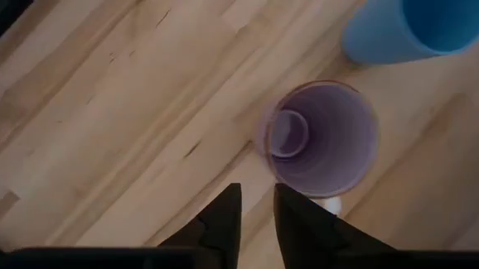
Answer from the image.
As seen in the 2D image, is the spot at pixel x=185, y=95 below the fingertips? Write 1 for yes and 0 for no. 0
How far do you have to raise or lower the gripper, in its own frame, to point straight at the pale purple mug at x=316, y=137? down 0.025 meters
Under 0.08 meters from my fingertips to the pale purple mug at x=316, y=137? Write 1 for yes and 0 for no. 0
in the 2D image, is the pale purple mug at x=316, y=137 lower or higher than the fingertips higher
